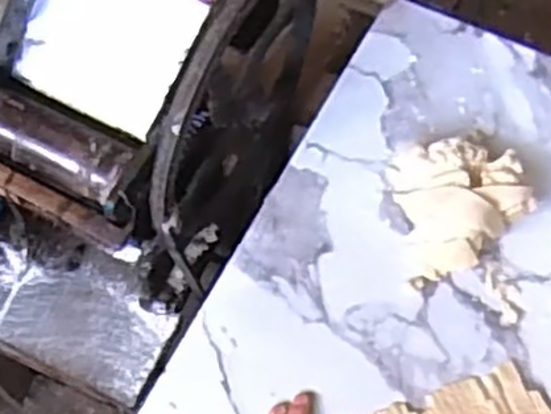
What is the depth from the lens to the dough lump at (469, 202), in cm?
67.8
